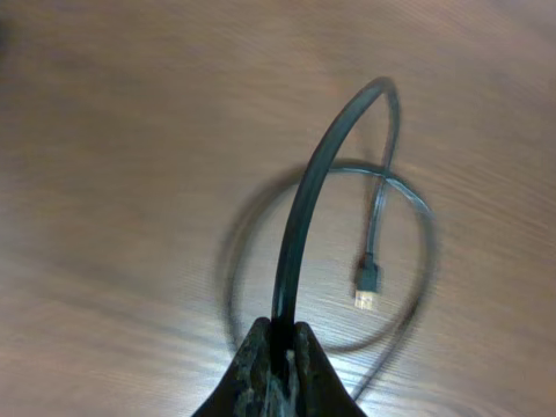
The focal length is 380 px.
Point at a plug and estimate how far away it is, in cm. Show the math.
Pixel: (366, 272)
Edge pixels: (365, 308), (368, 254)
Span in the image = sqrt((368 - 365)^2 + (308 - 254)^2) = 54 px
Physical span: about 4.1 cm
Distance = focal length * physical span / span in the image = 380 * 4.1 / 54 = 28.9 cm
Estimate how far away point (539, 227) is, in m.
0.306
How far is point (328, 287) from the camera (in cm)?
26.8
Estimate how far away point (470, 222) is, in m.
0.289
